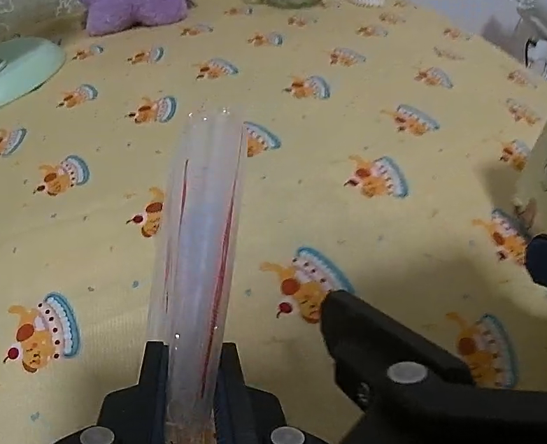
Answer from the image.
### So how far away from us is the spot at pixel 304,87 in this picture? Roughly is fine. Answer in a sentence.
In camera coordinates, the spot at pixel 304,87 has a depth of 0.32 metres.

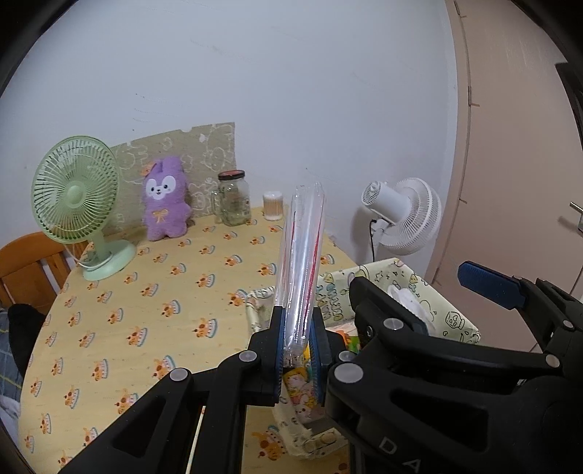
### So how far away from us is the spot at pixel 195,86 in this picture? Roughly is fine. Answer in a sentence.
In camera coordinates, the spot at pixel 195,86 has a depth of 0.45 metres.

